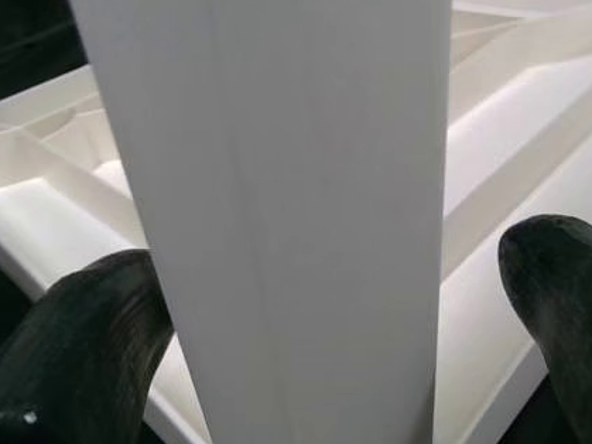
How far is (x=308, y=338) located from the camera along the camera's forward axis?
0.232ft

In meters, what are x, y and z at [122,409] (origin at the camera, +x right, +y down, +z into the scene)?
(-0.021, 0.023, 0.070)

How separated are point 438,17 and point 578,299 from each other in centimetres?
4.2

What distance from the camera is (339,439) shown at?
0.265ft

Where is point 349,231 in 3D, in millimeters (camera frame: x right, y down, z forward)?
(6, 1, 64)

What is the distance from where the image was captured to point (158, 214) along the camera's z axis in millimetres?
69

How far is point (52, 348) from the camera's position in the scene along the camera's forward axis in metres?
0.065

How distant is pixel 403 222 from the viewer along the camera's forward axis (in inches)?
2.60

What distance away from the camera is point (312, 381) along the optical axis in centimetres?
7.5

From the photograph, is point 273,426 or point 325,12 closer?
point 325,12

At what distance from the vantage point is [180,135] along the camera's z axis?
6.0 cm

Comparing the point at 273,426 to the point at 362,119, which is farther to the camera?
the point at 273,426

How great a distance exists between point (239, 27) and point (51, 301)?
45mm

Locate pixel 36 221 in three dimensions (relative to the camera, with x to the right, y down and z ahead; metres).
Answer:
(-0.119, 0.000, 0.261)

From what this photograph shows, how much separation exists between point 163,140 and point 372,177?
0.023m

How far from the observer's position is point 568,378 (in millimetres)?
78

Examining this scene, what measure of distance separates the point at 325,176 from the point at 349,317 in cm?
1.9

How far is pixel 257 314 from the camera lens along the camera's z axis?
69 mm

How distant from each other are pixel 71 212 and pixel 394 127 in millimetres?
232
